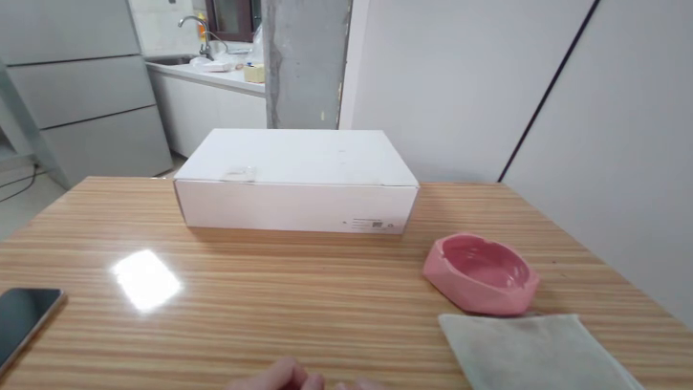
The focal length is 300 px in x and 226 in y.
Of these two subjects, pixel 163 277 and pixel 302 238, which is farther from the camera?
pixel 302 238

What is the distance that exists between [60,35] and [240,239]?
1349 millimetres

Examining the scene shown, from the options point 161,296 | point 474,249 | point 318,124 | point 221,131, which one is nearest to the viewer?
point 161,296

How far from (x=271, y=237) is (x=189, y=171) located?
7.29 inches

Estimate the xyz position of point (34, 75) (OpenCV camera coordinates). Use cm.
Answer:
(-124.1, -60.1, 85.8)

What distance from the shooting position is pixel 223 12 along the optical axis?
62.56 inches

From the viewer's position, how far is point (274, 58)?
0.70 meters

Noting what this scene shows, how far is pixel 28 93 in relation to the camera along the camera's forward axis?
0.89 metres

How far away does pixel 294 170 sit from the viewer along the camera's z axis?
440 mm

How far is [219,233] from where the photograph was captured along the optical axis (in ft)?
1.56

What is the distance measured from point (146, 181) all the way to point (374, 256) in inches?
18.64

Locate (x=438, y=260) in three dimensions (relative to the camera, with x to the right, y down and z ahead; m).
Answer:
(0.104, 0.098, 0.431)

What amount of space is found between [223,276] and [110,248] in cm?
19.2

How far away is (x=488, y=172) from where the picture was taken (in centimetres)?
72.2

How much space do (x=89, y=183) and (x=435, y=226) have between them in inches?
26.25

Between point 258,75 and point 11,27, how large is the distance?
92.5 cm

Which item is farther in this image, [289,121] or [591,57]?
[289,121]

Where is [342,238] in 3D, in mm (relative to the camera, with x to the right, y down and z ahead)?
(-11, 86, 512)

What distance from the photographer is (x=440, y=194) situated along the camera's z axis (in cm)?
66.6

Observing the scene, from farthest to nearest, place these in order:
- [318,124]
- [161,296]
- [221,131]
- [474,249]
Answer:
[318,124] > [221,131] > [474,249] > [161,296]

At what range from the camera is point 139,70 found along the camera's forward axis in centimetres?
112.8

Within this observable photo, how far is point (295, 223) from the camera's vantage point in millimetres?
483

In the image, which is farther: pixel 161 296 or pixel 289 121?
pixel 289 121
